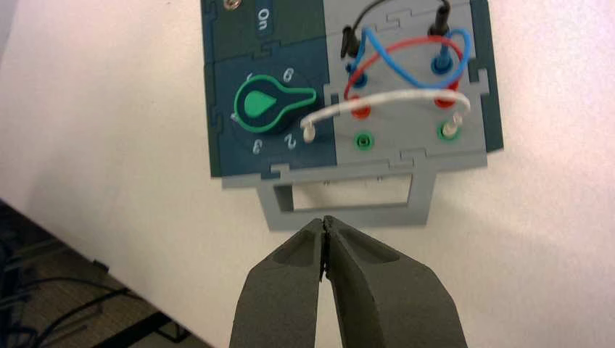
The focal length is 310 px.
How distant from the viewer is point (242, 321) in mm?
69

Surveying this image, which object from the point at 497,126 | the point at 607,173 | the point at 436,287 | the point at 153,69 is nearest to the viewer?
the point at 436,287

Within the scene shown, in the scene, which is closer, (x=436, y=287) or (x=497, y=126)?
(x=436, y=287)

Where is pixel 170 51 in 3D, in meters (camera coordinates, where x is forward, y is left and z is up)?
(0.395, 0.174, 0.156)

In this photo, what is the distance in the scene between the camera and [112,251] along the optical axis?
0.420 m

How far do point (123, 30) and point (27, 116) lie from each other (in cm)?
22.3

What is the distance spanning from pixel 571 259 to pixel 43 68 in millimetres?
704

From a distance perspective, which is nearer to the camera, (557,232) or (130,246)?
(557,232)

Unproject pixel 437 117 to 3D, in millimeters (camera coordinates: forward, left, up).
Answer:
(214, -92, 39)

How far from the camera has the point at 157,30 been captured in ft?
1.320

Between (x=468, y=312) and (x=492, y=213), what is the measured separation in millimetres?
95

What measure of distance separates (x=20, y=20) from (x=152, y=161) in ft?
1.157

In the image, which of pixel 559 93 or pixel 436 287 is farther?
pixel 559 93

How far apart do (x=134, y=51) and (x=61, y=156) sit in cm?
19.7

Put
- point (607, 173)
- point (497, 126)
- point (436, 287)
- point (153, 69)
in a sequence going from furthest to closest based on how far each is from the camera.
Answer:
1. point (153, 69)
2. point (607, 173)
3. point (497, 126)
4. point (436, 287)

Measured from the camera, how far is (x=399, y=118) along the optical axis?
22.2 cm

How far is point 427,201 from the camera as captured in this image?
0.702 feet

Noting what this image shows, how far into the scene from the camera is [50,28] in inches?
18.42

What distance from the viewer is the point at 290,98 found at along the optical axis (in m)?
0.231

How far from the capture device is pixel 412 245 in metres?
0.300

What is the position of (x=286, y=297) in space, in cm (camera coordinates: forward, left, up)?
(7.1, 0.5, -2.9)

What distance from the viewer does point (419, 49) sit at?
220 millimetres

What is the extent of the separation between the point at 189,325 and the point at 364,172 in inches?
12.02
